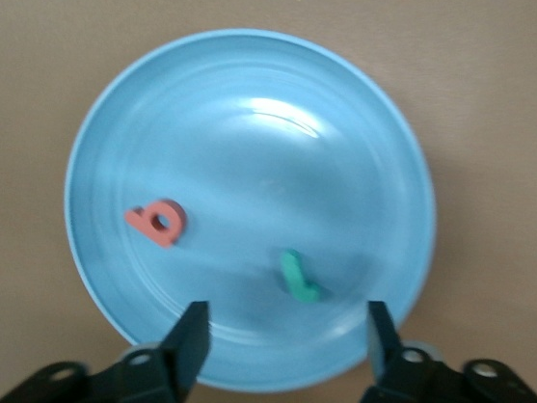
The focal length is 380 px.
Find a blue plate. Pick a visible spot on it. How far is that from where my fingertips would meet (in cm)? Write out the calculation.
Where the fingertips would meet: at (288, 317), depth ≈ 16.4 cm
Blue plate: at (250, 133), depth ≈ 21.0 cm
Forward = object depth - fingertip depth = 21.0 - 16.4 = 4.6 cm
Right of the fingertips ≈ -2.4 cm
Down from the fingertips ≈ -8.6 cm
Straight-line distance = √(forward² + right² + down²) = √(4.6² + (-2.4)² + (-8.6)²) = 10.0 cm
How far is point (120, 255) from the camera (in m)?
0.217
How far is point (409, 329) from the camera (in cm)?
22.7
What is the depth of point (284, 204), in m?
0.215
